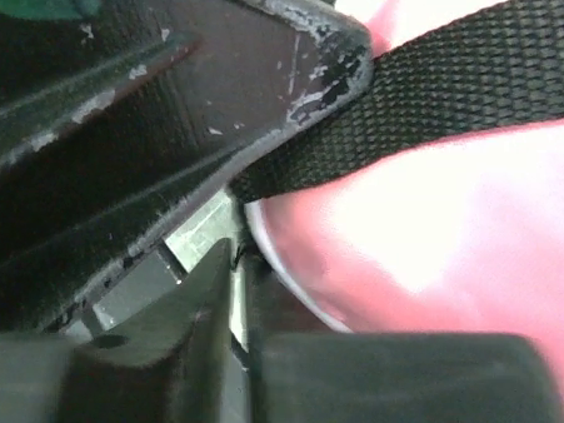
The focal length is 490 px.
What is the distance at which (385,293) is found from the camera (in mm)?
103

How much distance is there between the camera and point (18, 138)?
6.0 centimetres

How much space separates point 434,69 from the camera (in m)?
0.09

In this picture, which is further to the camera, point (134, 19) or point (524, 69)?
point (524, 69)

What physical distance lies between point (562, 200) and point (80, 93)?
8.0 centimetres

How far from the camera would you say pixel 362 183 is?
0.318ft

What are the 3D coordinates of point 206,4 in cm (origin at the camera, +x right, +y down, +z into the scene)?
(-1.0, -2.7, 6.3)

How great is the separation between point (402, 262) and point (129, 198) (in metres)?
0.06

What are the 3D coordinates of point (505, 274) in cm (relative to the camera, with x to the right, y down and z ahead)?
(4.2, 1.2, 9.4)

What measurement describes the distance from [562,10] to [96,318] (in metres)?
0.19

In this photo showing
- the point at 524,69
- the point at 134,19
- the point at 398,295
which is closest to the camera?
the point at 134,19

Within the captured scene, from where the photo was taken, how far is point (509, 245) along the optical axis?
9.2cm

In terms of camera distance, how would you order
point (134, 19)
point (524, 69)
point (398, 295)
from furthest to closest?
1. point (398, 295)
2. point (524, 69)
3. point (134, 19)

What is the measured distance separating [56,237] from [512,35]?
0.08 metres

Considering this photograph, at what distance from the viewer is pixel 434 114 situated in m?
0.09

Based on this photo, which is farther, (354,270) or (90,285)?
(354,270)

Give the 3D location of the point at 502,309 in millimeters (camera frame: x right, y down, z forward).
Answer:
(42, 19, 96)

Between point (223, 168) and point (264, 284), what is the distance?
3.6cm

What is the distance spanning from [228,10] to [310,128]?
34 mm

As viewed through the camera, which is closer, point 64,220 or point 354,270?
point 64,220

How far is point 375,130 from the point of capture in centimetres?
9.0

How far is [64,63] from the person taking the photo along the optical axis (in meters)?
0.06

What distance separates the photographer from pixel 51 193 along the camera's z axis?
0.222ft
